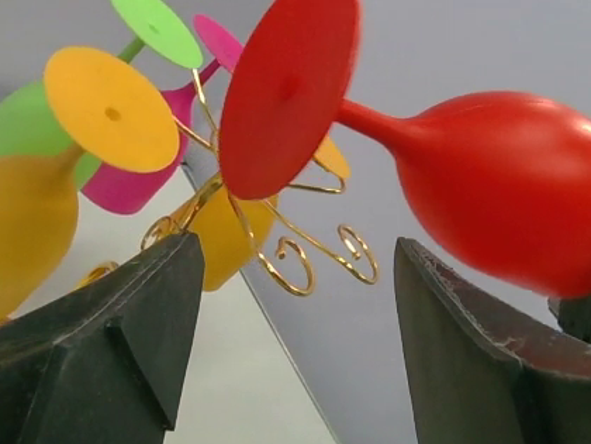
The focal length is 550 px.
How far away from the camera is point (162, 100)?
0.992 feet

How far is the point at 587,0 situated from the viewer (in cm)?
78.3

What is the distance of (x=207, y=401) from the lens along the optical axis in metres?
0.698

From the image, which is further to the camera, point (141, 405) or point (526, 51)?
point (526, 51)

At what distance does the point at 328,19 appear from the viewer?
0.154 metres

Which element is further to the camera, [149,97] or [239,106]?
[149,97]

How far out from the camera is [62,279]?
630 mm

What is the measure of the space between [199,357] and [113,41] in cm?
44.1

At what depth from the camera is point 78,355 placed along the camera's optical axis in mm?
76

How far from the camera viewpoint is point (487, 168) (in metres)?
0.198

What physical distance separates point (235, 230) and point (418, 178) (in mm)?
289

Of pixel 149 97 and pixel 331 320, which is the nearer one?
pixel 149 97

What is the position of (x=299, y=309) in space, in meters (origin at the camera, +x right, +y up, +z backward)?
(0.007, -0.149, -0.966)

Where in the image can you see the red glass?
(518, 185)

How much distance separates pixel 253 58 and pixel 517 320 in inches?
5.19

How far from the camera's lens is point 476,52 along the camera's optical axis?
846 millimetres

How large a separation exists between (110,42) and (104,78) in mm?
521

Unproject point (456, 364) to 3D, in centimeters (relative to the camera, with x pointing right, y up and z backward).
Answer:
(2.4, -2.1, -8.2)
